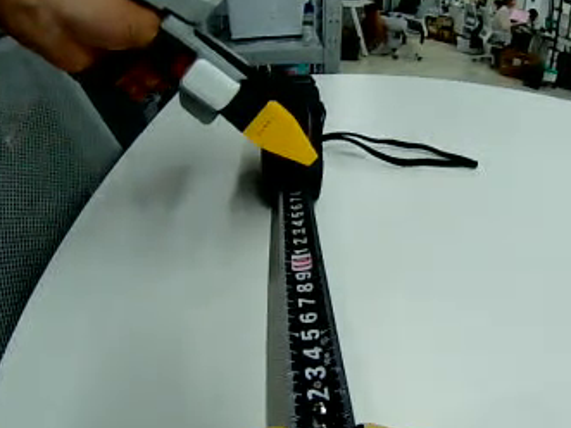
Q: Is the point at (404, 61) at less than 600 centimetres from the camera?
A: yes
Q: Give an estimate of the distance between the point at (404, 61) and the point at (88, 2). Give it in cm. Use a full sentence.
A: The segment joining the point at (404, 61) and the point at (88, 2) has a length of 468.1 centimetres.
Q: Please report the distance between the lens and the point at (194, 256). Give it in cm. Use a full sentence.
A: The depth of the point at (194, 256) is 23.9 centimetres.
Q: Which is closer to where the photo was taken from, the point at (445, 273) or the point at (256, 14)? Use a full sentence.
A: Of the point at (445, 273) and the point at (256, 14), the camera is closer to the point at (445, 273).
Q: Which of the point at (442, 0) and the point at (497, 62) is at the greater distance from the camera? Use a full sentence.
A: Between the point at (442, 0) and the point at (497, 62), the greater distance from the camera belongs to the point at (442, 0).
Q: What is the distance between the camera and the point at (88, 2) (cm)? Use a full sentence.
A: Looking through the camera, the point at (88, 2) is about 18.5 centimetres away.
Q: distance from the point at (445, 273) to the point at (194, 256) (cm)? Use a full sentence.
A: A string stretched from the point at (445, 273) to the point at (194, 256) would measure 16.6 centimetres.
